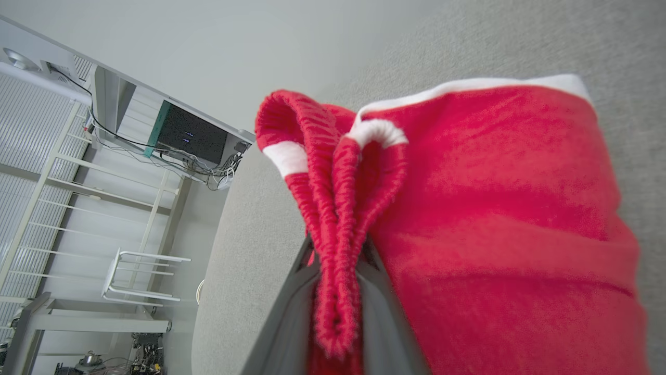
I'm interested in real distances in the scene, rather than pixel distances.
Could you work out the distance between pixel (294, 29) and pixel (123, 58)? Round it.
About 0.6 m.

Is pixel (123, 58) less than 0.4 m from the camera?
No.

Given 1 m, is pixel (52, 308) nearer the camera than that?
No.

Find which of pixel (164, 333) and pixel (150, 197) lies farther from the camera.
Pixel (150, 197).

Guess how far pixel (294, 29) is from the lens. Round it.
About 0.6 m.

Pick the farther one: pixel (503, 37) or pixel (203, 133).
Pixel (203, 133).

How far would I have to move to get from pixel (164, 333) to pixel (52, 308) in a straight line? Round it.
About 1.2 m.

